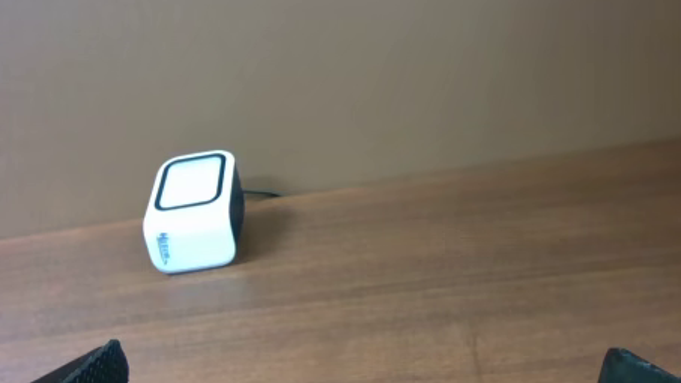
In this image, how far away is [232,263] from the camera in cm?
51.1

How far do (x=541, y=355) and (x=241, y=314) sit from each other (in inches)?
9.73

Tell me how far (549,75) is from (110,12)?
0.51 metres

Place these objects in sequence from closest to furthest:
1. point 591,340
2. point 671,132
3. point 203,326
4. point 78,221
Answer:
1. point 591,340
2. point 203,326
3. point 671,132
4. point 78,221

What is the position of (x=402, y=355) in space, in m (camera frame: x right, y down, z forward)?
(0.045, 0.119, 0.353)

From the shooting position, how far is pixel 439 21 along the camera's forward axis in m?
0.55

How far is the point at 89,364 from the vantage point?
0.09 meters

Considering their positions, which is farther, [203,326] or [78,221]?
[78,221]

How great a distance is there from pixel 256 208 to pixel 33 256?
10.79 inches

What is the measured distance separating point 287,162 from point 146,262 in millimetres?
203

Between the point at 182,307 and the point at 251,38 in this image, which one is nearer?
the point at 182,307

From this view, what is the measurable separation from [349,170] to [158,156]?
24.3cm

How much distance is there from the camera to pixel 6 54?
577 mm

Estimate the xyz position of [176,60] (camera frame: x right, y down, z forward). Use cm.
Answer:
(-19.1, -15.3, 57.7)

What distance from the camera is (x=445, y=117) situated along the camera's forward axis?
0.60 m

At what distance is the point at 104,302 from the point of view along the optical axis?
1.599ft

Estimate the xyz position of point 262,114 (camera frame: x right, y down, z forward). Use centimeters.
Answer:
(-9.5, -9.4, 60.2)

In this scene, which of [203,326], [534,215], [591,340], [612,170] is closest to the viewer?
[591,340]

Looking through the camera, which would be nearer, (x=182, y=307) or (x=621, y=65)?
(x=182, y=307)

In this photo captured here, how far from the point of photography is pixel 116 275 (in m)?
0.53

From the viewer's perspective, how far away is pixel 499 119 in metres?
0.60

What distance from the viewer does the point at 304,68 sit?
578mm

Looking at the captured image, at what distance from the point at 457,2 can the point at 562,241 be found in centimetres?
28.7
